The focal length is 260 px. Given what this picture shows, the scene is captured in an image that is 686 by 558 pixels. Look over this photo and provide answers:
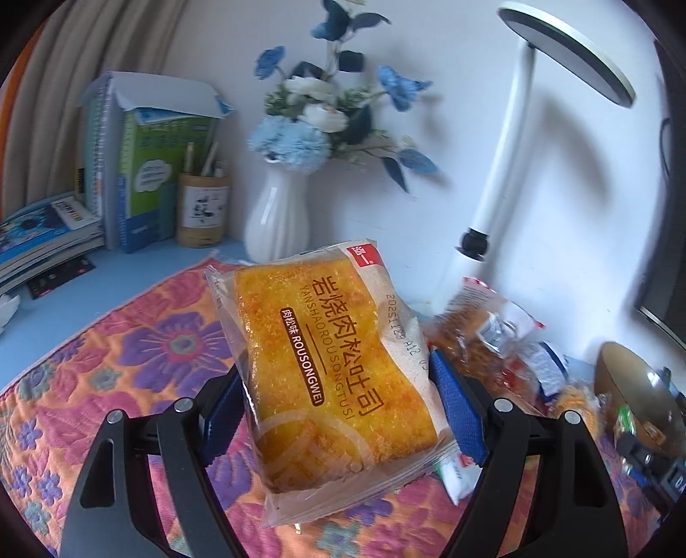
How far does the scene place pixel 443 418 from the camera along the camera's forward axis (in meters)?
0.088

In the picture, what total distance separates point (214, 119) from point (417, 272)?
0.452 meters

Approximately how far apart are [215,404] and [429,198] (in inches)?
14.08

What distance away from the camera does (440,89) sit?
0.279 m

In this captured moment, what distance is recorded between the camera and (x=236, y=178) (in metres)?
0.417

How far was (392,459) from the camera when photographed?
0.079 m

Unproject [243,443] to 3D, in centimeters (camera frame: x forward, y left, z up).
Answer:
(14.4, 6.7, -10.7)

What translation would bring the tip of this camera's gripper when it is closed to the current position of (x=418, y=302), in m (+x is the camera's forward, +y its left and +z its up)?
(0.277, -0.119, 0.004)

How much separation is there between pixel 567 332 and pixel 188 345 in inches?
22.04

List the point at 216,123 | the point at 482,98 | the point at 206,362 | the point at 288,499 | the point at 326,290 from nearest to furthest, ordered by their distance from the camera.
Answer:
the point at 288,499, the point at 326,290, the point at 206,362, the point at 482,98, the point at 216,123

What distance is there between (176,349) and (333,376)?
179 millimetres

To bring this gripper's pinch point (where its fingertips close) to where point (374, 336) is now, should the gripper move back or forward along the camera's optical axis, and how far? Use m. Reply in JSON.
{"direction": "back", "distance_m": 0.029}

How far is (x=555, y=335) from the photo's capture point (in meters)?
0.350

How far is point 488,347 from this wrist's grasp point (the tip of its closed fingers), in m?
0.154

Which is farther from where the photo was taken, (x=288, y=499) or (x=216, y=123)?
(x=216, y=123)

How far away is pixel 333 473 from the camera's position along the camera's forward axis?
0.073 meters

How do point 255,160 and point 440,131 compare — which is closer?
point 440,131

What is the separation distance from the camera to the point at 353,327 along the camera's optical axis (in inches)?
3.98

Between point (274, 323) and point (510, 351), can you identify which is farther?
point (510, 351)

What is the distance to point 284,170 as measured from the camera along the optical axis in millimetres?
298

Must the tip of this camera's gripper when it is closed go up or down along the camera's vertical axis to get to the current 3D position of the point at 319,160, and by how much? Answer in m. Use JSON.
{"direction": "up", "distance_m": 0.179}

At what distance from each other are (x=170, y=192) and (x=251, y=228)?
194mm

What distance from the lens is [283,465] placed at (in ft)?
0.237

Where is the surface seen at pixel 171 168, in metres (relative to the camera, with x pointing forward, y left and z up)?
(0.342, 0.288, 0.191)

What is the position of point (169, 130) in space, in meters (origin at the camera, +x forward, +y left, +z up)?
(0.293, 0.272, 0.238)

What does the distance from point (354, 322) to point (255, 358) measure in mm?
40

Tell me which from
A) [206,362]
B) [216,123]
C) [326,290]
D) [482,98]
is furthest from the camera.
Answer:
[216,123]
